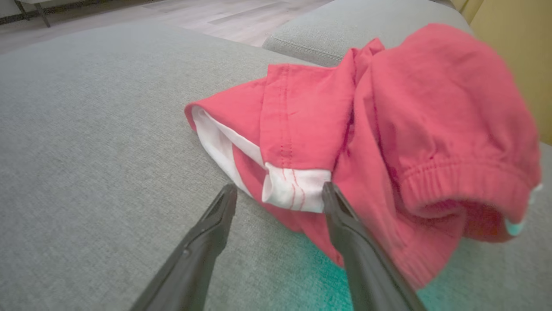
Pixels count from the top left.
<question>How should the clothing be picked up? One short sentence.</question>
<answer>Pinch a fold of the fabric firmly and lift it slowly.</answer>
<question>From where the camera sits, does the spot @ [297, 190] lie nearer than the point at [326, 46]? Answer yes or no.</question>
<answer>yes</answer>
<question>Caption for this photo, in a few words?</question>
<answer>Gripper reaching for a red garment on grey upholstery</answer>
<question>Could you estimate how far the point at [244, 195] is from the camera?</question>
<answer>5.2 inches</answer>
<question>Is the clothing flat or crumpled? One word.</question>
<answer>Crumpled</answer>
